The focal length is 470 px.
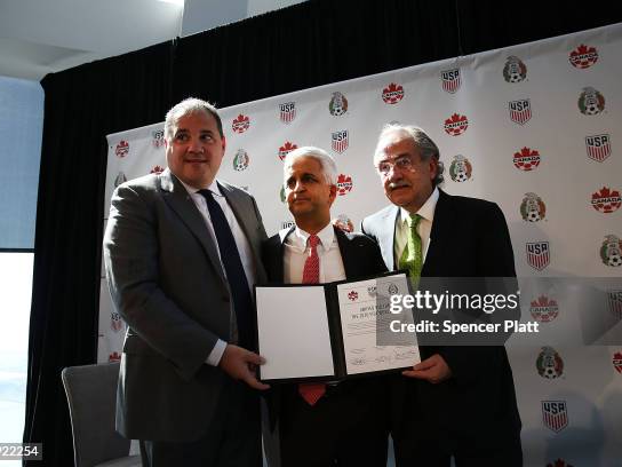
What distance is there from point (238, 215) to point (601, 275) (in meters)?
1.74

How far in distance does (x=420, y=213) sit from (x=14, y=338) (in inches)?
148

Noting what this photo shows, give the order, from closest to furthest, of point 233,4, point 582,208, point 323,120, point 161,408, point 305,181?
point 161,408
point 305,181
point 582,208
point 323,120
point 233,4

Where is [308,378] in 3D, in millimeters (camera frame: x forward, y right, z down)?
(1547, -9, 472)

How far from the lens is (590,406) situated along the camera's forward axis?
2209 mm

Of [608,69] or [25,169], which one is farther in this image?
[25,169]

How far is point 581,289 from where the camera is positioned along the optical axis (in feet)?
7.48

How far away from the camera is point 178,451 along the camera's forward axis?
4.86 ft

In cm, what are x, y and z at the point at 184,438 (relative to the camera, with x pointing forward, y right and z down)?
(146, -39, 63)

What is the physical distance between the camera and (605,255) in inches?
88.5

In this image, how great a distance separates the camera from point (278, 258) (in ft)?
5.82

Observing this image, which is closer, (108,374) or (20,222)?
(108,374)

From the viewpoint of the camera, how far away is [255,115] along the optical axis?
3105mm

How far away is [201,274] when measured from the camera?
1585 mm

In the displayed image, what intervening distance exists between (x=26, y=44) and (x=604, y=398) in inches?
178

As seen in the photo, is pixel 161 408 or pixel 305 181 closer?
pixel 161 408

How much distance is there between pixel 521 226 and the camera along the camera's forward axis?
2.39 meters

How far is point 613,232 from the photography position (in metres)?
2.25

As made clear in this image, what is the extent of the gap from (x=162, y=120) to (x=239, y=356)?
2731mm

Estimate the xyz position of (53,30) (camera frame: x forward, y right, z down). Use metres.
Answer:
(3.74, -2.03, -1.60)

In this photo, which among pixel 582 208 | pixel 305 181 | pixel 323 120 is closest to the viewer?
pixel 305 181

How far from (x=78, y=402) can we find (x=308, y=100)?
207cm

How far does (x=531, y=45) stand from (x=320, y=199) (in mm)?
1608
